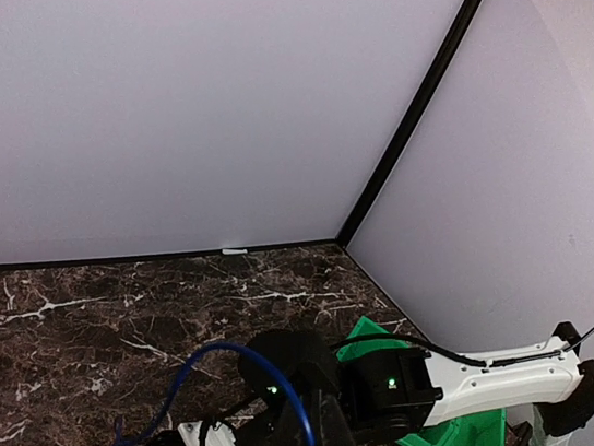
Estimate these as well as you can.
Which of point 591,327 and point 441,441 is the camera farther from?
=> point 591,327
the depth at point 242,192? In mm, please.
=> 776
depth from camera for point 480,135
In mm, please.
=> 800
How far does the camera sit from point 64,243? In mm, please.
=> 590
